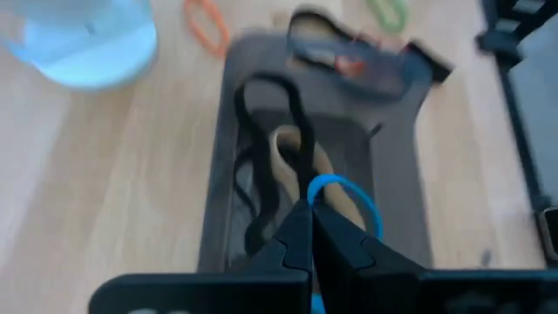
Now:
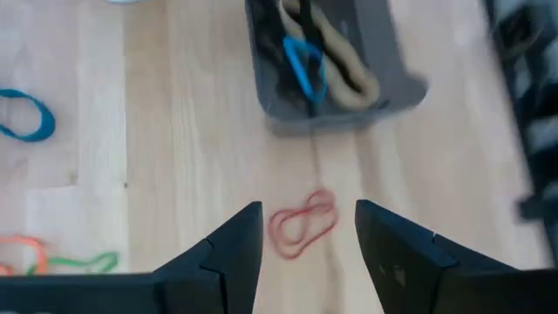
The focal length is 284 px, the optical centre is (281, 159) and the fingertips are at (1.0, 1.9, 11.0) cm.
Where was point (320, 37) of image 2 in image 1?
[321, 194]
